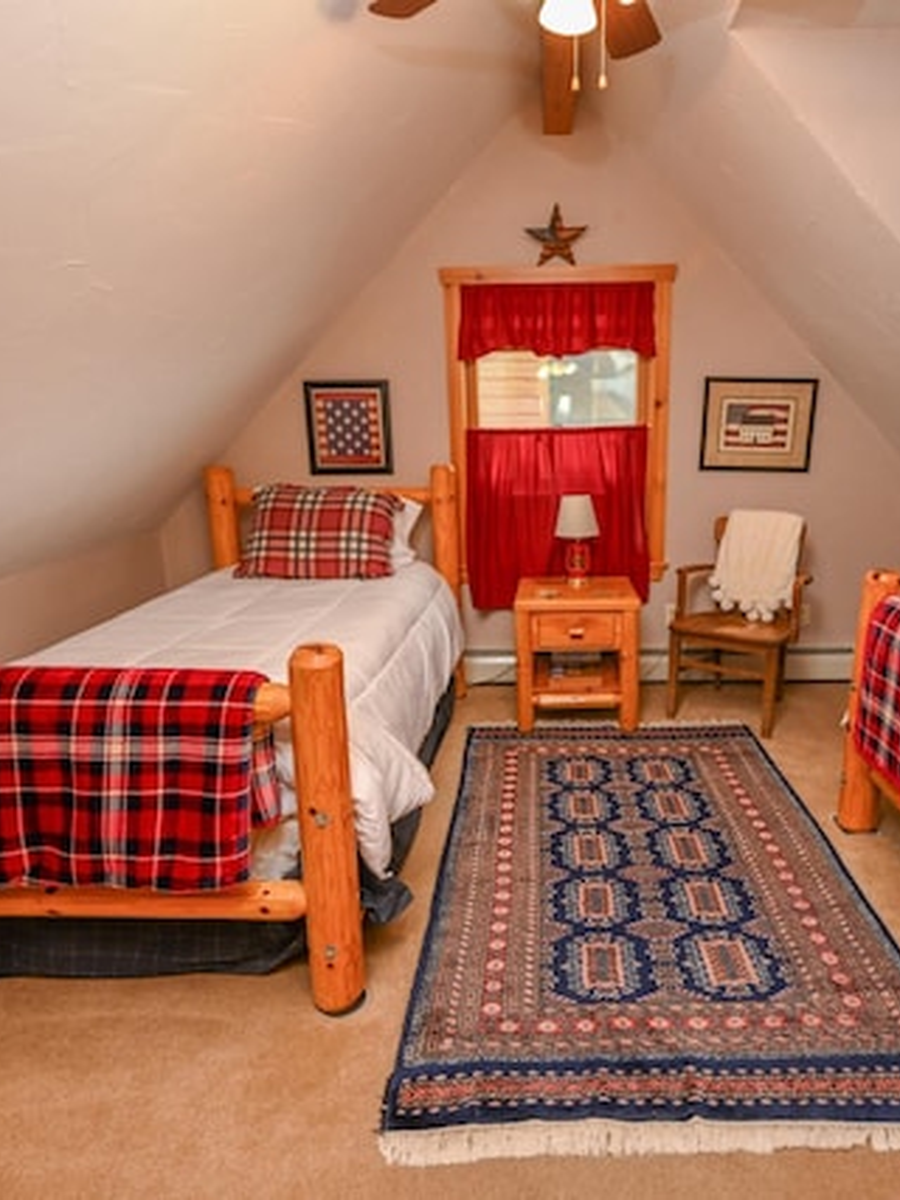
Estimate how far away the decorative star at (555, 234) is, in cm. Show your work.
Edge pixels: (523, 231), (586, 231)
True size ≈ 27.0 cm
Apparent size = 586 - 523 = 63 px
Focal length ≈ 770 px
Depth = focal length * true size / apparent size = 770 * 27.0 / 63 = 330.0 cm
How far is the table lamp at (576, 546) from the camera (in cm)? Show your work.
Edge pixels: (582, 494), (571, 587)
True size ≈ 39.0 cm
Apparent size = sqrt((582 - 571)^2 + (587 - 494)^2) = 94 px
Depth = focal length * true size / apparent size = 770 * 39.0 / 94 = 319.5 cm
